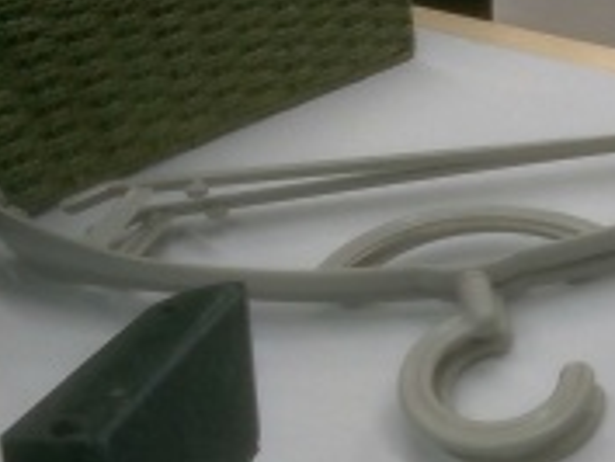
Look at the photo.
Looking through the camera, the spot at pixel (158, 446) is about 7.7 centimeters away.
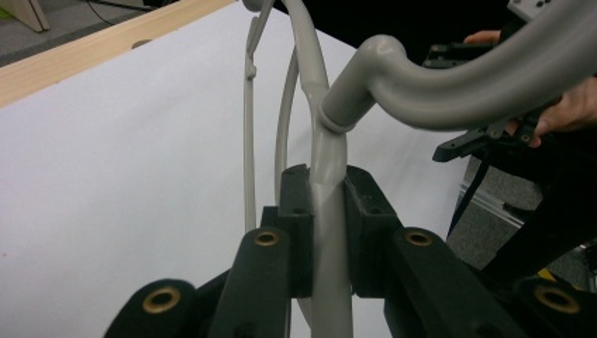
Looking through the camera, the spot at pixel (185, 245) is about 28.5 centimeters away.
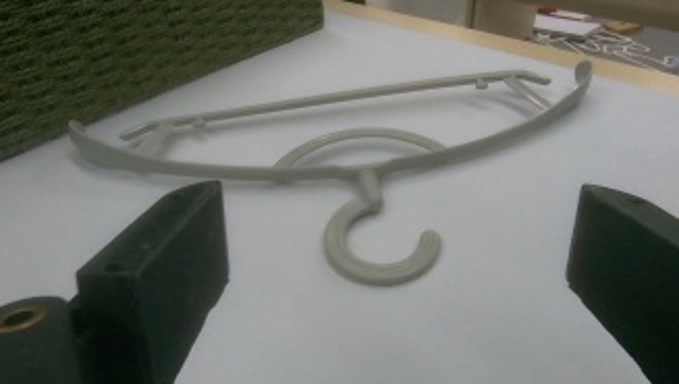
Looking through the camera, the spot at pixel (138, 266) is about 6.8 centimeters away.
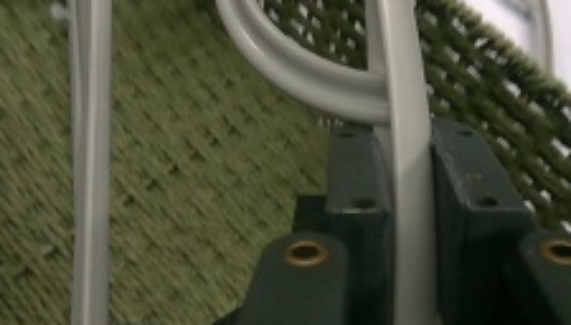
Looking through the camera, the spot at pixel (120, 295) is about 24.1 centimeters away.
